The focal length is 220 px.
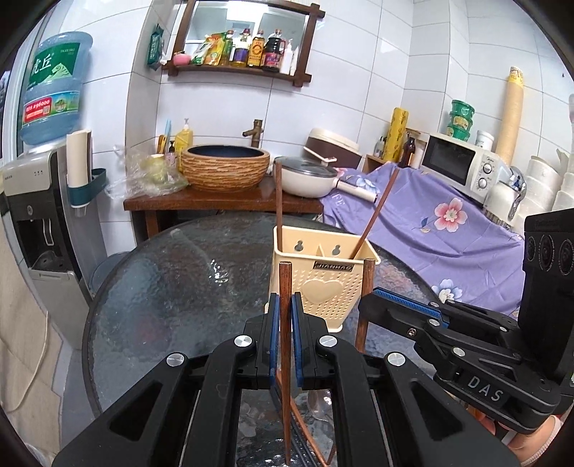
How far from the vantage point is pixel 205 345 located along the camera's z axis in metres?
0.29

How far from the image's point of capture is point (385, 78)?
1027mm

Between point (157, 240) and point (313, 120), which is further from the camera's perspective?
point (313, 120)

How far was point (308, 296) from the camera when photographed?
0.30 metres

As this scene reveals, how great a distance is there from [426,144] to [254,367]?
131.8 cm

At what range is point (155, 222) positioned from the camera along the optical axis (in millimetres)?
736

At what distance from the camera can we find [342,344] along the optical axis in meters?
0.07

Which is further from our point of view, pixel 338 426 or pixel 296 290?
pixel 296 290

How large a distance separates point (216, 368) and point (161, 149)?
3.755ft

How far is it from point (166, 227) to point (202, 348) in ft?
2.31

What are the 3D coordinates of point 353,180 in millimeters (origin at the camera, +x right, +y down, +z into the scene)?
(292, -267, 905)

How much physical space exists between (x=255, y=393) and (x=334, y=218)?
0.75 meters

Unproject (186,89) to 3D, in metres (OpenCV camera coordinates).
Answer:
(-0.510, -0.770, 0.834)

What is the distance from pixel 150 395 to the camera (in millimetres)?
48

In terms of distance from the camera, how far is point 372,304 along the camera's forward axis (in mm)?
123

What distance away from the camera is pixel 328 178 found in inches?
33.21

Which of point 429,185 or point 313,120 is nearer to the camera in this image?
point 429,185
